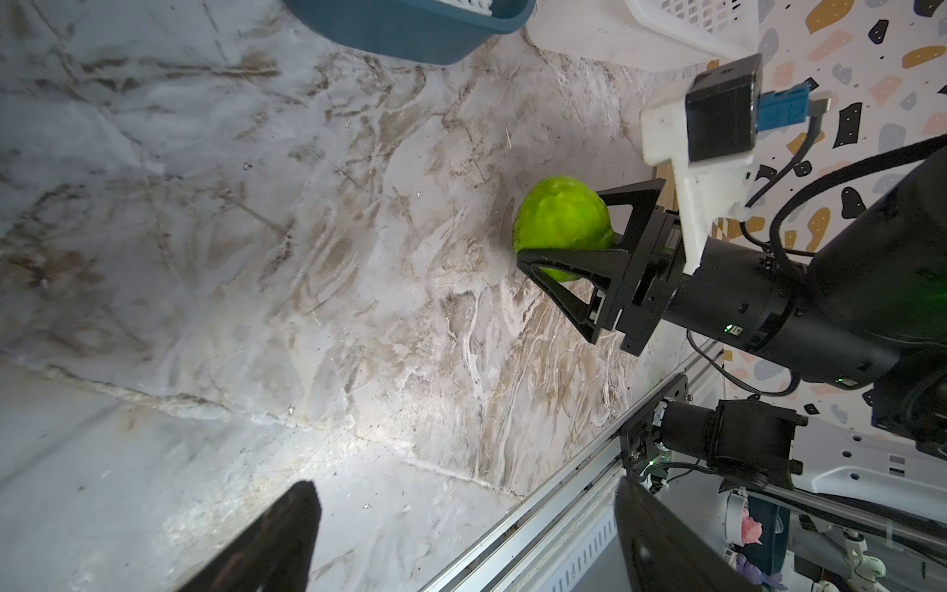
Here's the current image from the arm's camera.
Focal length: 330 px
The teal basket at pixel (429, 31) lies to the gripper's left.
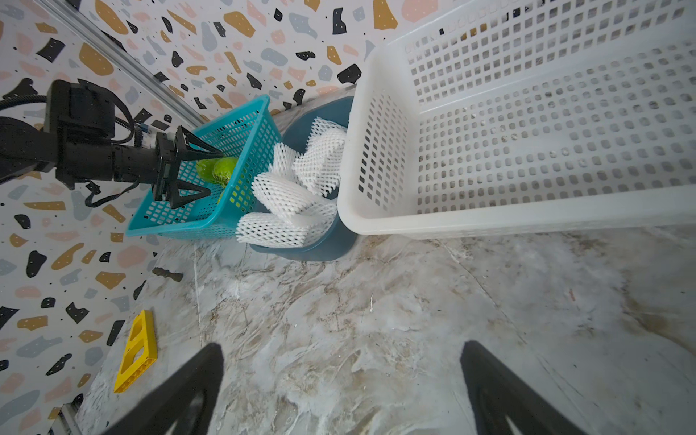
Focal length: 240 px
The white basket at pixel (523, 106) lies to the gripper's right.
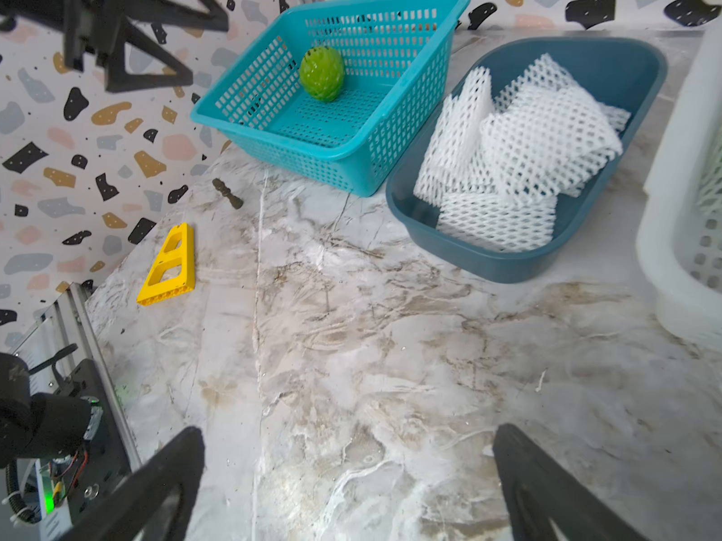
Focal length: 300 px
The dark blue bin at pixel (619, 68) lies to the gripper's right.
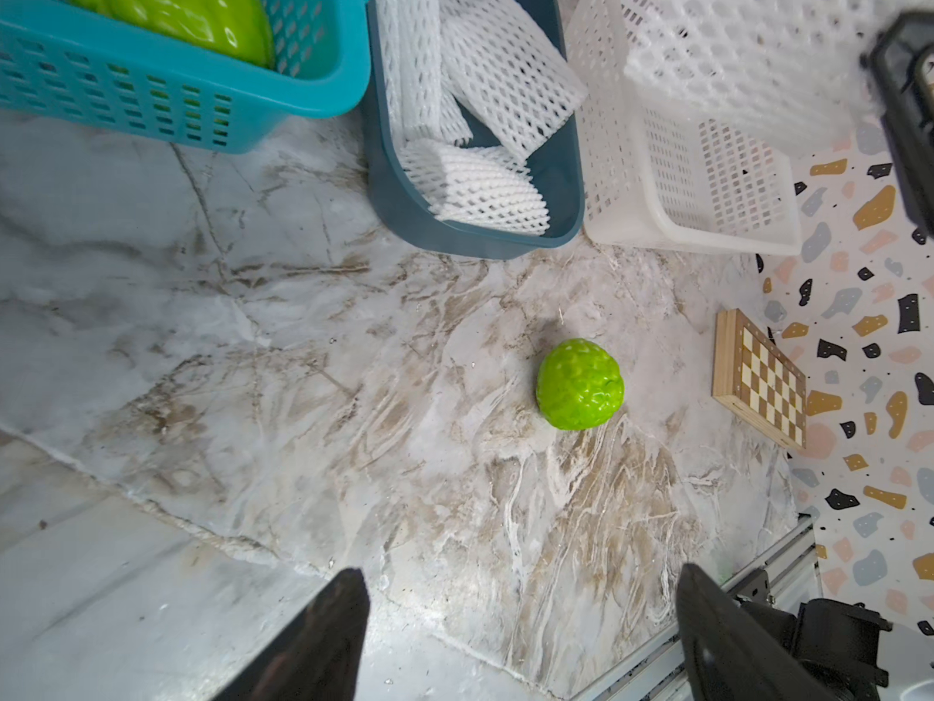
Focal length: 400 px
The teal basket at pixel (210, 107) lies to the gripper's left.
